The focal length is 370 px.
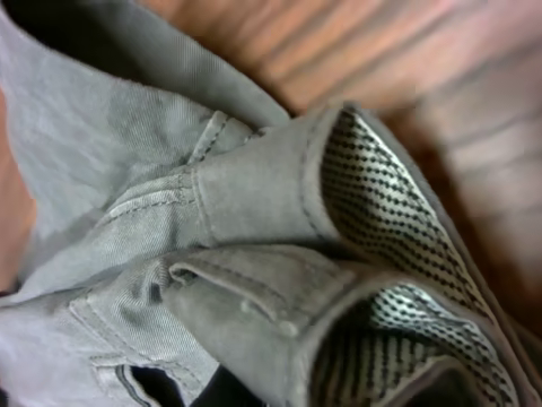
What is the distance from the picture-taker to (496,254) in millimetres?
71

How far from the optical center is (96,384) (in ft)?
0.517

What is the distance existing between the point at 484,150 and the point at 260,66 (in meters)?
0.056

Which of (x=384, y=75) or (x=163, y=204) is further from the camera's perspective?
(x=163, y=204)

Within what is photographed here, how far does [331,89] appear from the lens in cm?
8.3

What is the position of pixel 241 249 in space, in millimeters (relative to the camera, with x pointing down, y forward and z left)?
(11, 87, 7)

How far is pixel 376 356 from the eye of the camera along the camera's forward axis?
0.197 feet

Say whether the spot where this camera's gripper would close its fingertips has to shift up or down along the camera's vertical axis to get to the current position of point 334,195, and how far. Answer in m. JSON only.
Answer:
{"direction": "up", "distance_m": 0.036}

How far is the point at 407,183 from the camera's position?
2.90 inches

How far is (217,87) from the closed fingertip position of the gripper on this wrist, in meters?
0.069

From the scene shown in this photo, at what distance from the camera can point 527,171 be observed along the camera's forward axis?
6.5 cm

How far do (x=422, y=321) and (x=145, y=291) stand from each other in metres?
0.081

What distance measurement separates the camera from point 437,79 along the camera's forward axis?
0.070 m

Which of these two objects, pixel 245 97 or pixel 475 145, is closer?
pixel 475 145

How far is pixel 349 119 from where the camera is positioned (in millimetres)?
72

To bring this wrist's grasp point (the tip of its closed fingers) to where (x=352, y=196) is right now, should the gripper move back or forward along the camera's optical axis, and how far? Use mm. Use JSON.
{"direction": "back", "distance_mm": 17}

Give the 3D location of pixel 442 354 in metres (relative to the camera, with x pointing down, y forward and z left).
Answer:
(0.025, 0.060, -0.028)

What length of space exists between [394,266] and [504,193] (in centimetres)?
2.5

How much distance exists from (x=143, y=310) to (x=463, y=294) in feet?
0.301

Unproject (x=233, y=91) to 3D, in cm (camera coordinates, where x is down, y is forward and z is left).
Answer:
(-3.1, 10.1, 1.0)

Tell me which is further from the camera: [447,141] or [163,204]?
[163,204]

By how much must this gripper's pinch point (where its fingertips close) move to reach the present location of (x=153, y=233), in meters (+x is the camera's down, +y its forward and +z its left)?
(-0.025, 0.015, 0.034)

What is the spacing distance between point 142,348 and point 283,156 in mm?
93

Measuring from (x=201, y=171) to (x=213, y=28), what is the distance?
1.63 inches

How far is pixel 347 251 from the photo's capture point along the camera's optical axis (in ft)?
0.251
